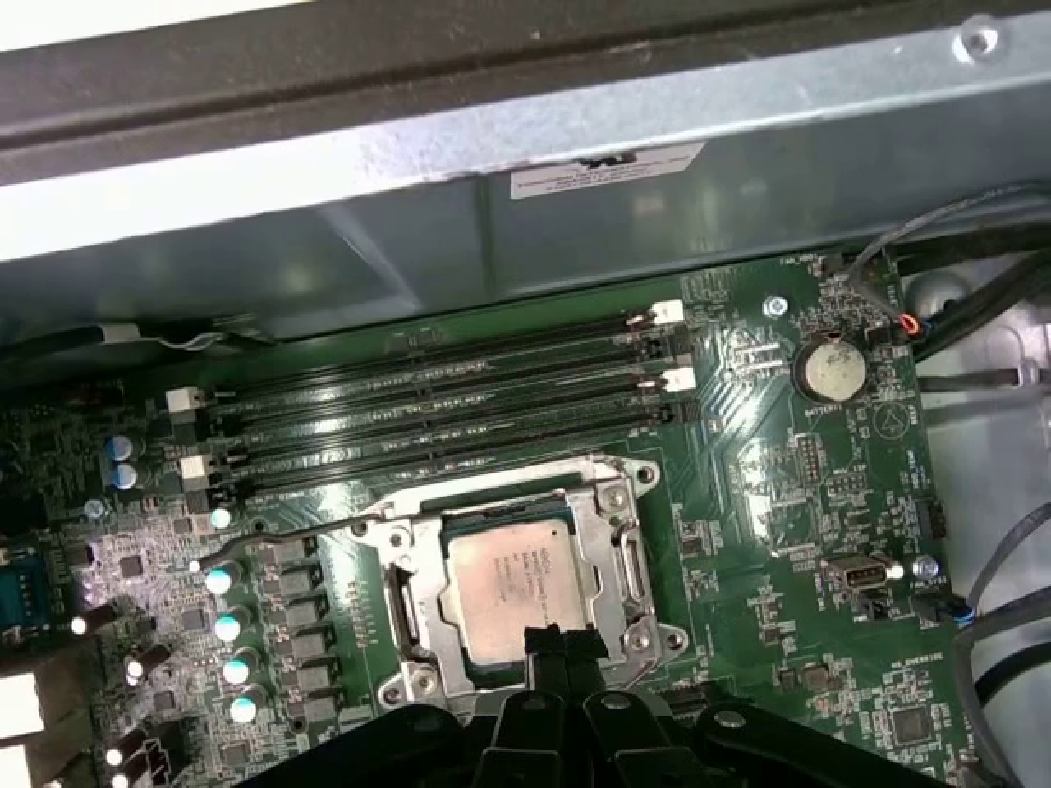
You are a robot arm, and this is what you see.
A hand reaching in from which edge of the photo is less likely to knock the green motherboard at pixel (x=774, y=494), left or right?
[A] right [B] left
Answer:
[B]
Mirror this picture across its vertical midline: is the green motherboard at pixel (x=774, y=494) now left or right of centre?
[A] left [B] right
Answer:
[A]
